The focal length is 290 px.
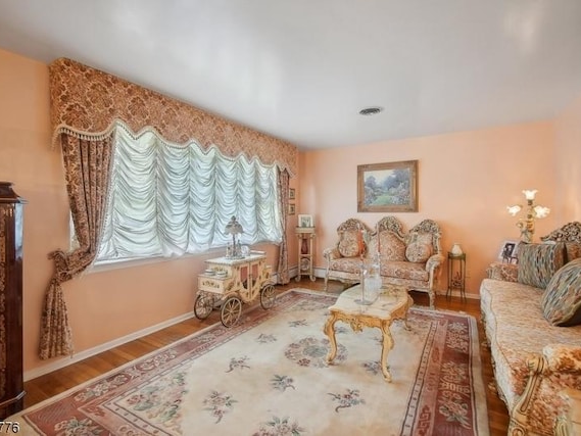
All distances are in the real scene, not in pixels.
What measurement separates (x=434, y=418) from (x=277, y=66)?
9.60ft

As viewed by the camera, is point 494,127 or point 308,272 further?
point 308,272

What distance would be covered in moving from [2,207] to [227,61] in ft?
6.34

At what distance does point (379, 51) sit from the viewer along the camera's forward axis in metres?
2.31

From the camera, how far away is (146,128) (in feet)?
9.90

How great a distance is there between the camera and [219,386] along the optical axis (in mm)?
2218

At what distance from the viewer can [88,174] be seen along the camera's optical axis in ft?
8.56

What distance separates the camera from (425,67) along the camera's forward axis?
8.39 ft

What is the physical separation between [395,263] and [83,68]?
4456 millimetres

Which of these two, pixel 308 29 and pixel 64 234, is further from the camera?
pixel 64 234

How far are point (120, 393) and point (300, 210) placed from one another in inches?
177

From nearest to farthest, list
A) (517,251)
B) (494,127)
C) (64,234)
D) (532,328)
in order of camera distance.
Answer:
1. (532,328)
2. (64,234)
3. (517,251)
4. (494,127)

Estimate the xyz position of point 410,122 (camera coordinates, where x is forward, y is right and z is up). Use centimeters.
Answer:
(408, 170, 136)

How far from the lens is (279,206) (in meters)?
5.24

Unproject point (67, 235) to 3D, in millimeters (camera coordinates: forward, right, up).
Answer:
(2596, -1996, -155)

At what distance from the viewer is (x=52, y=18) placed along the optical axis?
1927mm

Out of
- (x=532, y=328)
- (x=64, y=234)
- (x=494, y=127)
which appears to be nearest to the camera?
(x=532, y=328)

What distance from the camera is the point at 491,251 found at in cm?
441

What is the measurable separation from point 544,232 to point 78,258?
5.72 meters

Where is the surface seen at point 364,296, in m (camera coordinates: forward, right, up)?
(2.79, 0.71, -0.76)

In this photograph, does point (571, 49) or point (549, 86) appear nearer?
point (571, 49)

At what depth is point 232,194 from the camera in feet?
14.2

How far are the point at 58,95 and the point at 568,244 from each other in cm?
491
